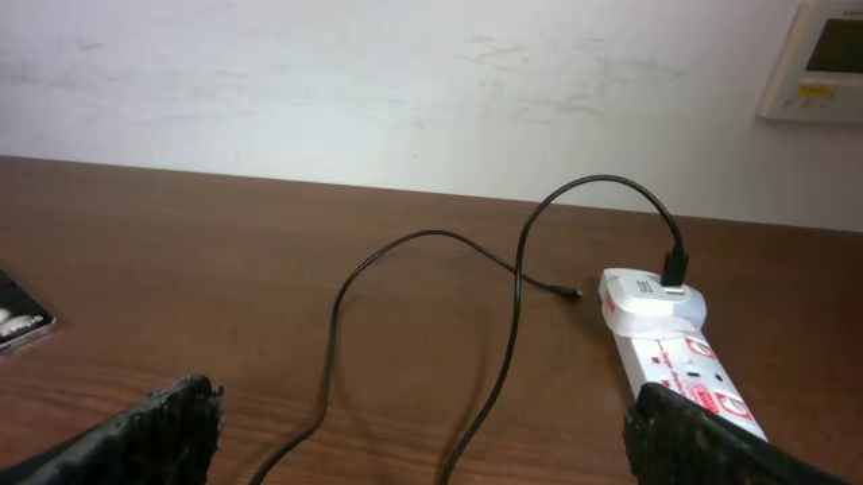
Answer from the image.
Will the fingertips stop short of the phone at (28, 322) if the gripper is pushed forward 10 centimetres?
yep
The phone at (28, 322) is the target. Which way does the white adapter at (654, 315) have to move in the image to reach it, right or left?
left
